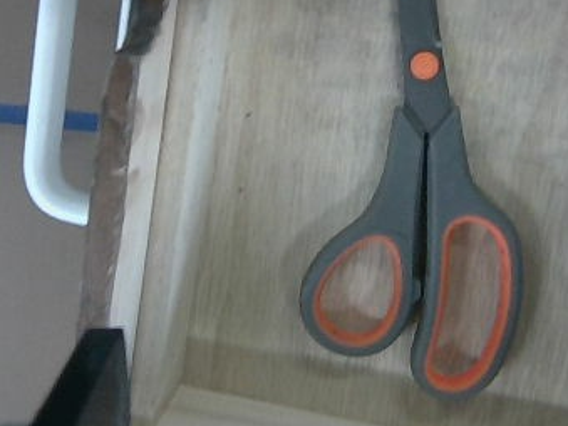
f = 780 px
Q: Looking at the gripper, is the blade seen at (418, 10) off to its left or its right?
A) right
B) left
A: A
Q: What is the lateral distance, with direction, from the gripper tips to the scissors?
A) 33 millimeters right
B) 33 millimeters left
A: A
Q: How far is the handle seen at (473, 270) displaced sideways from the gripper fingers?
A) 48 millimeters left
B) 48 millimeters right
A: B
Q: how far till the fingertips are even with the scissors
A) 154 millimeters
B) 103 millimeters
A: B
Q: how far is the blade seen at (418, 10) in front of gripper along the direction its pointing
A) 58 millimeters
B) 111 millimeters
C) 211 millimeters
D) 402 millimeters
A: B
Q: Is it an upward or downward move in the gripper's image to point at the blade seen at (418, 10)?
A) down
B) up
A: B
